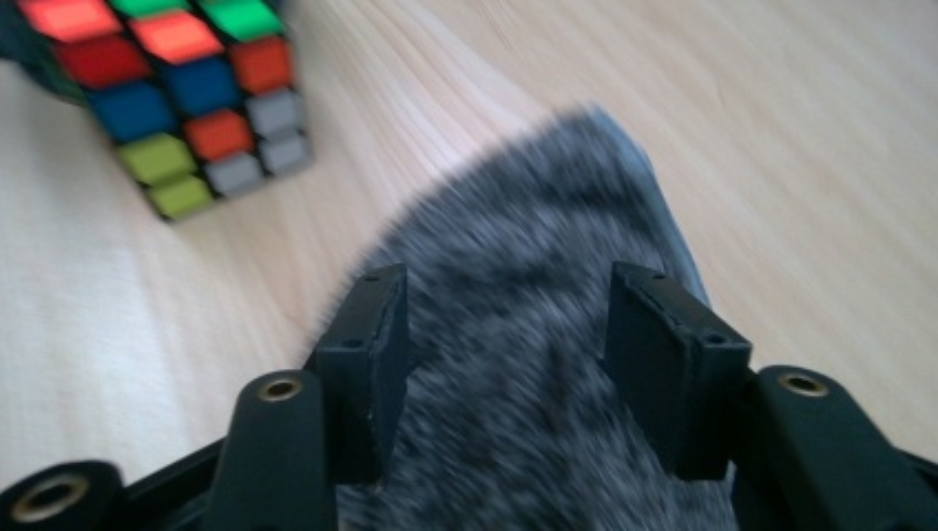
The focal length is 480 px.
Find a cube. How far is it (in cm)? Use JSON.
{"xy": [262, 56], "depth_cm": 13.7}
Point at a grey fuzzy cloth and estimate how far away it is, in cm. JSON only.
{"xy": [523, 454], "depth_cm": 13.4}
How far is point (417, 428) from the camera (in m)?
0.134
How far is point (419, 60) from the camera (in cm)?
21.9
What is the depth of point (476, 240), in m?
0.172
